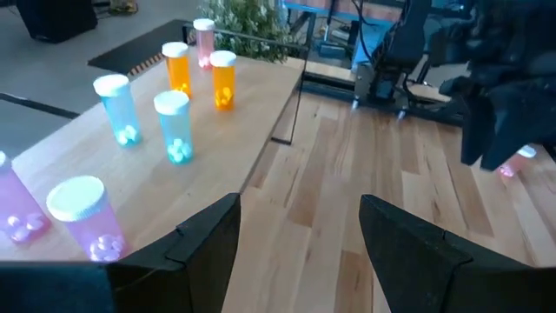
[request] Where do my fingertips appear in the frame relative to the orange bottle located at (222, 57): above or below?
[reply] below
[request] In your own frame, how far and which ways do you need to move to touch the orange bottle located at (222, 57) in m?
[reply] 0.07 left, 0.05 up, 0.22 forward
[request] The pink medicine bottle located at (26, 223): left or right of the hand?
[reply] left
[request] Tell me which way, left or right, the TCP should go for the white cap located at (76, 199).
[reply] left
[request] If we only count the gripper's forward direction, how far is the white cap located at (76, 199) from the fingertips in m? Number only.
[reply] 0.03
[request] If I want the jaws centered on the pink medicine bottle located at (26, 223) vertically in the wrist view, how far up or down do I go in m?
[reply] 0.05 down
